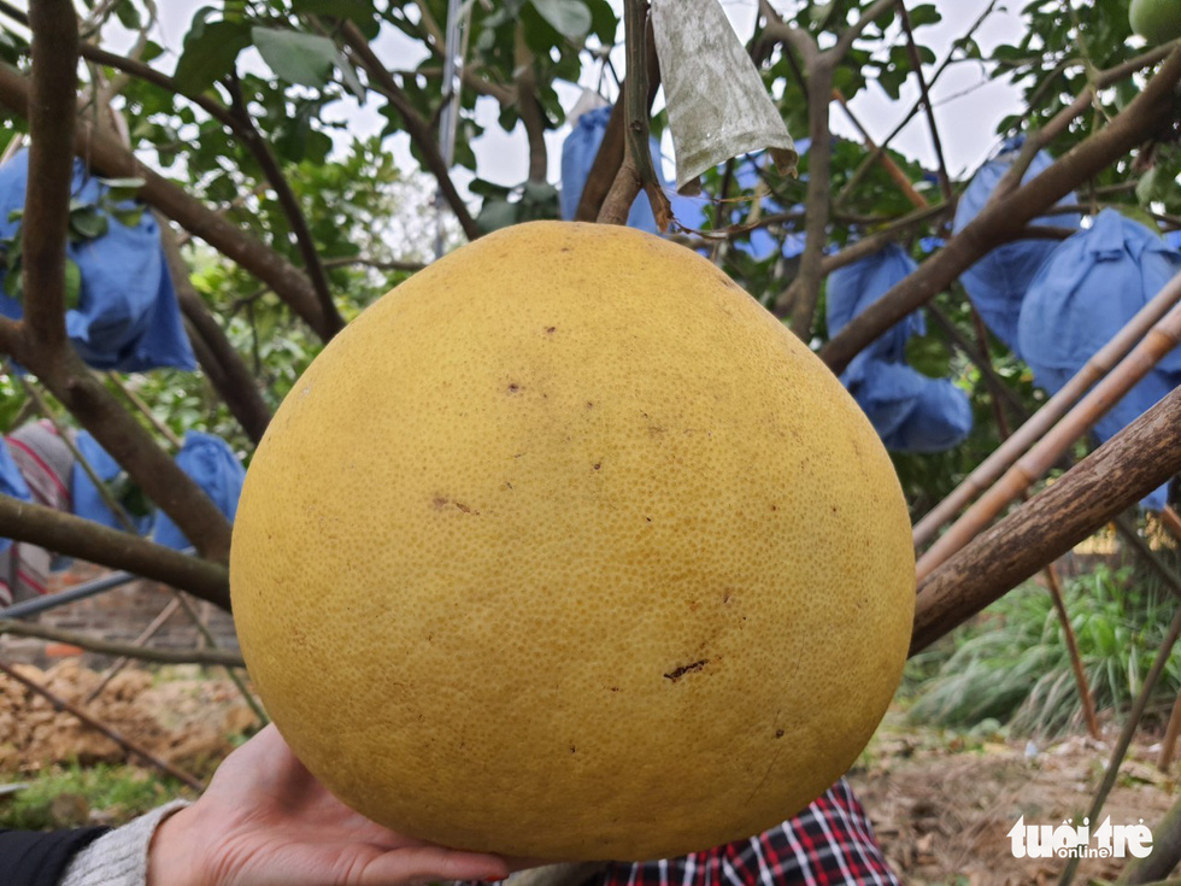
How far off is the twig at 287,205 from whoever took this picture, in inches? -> Its depth is about 40.3 inches.
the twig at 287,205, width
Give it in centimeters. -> Around 1.2 centimeters across.
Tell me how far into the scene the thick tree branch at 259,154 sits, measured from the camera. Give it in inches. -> I'd say 38.0 inches.
